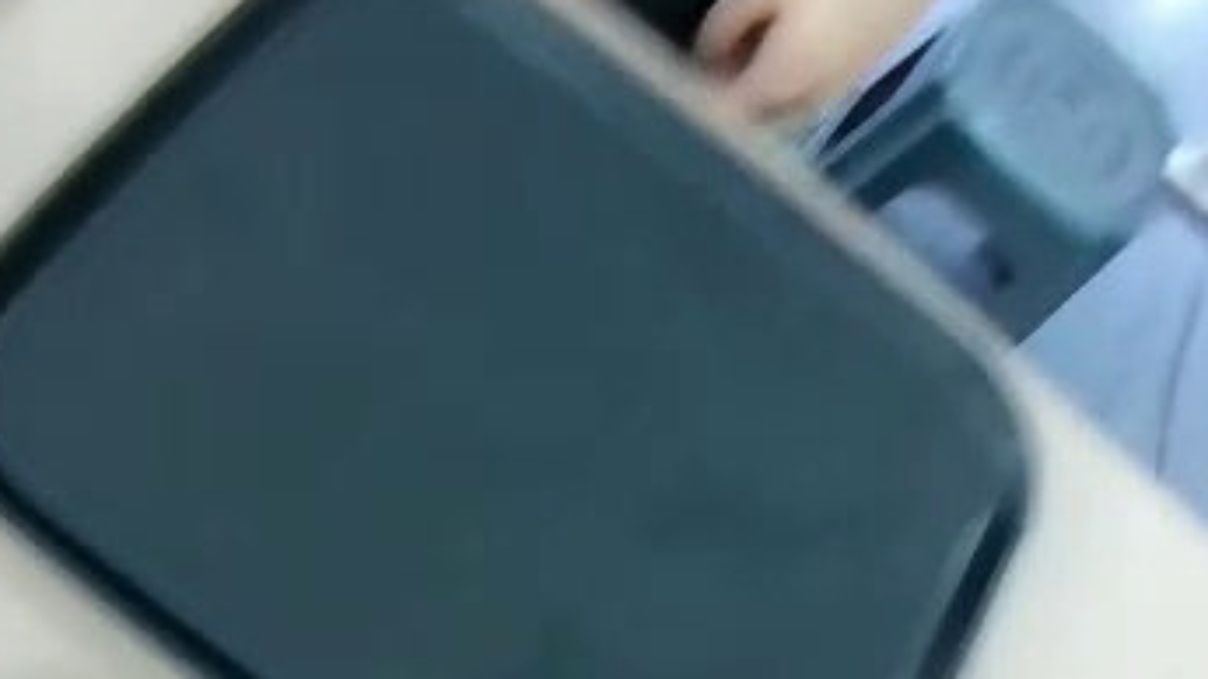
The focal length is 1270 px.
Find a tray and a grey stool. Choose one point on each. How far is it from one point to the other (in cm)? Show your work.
Tray: pixel (407, 362), depth ≈ 40.9 cm
Grey stool: pixel (1013, 148), depth ≈ 116.5 cm
Gap in the image plane ≈ 48.3 cm
Depth gap = 116.5 - 40.9 = 75.6 cm
Straight-line distance = √(gap in the image plane² + depth gap²) = √(48.3² + 75.6²) = 89.7 cm
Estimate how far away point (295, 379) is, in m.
0.393
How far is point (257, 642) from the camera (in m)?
0.365
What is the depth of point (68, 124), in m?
0.394
